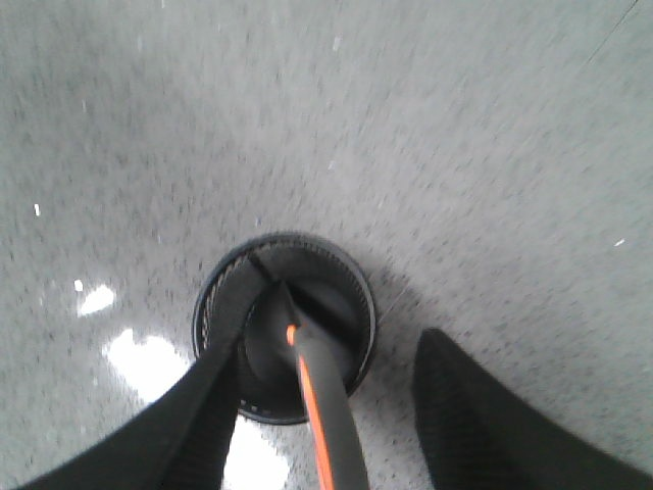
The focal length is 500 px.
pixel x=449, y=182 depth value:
35.4 cm
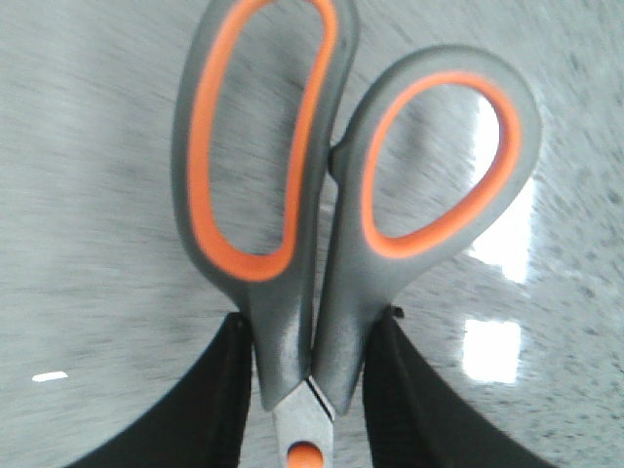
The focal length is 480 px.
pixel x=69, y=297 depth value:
20.1 cm
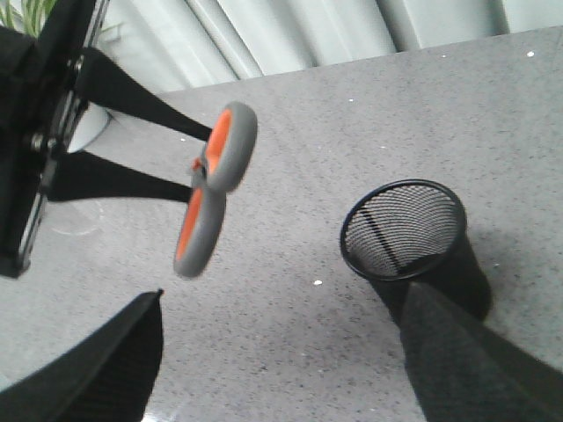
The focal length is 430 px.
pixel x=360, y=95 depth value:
61.1 cm
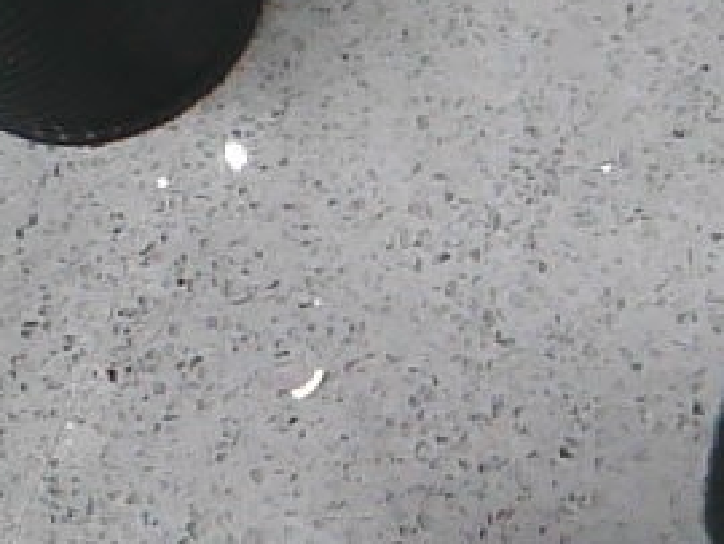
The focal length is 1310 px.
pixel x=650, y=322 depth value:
27.4 cm
